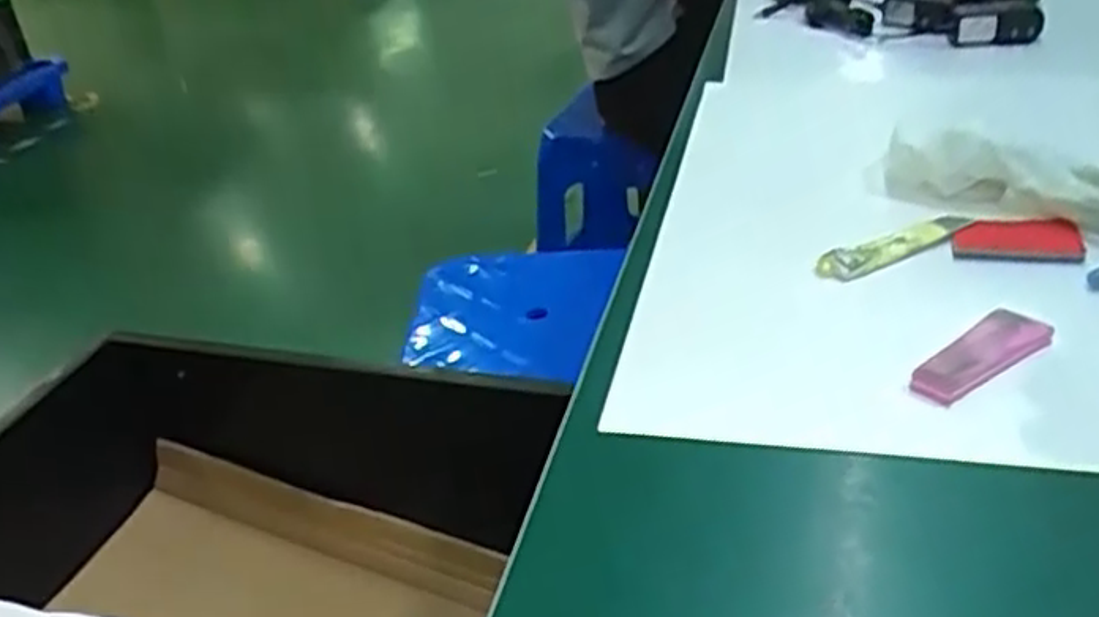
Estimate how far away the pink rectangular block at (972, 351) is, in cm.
50.3
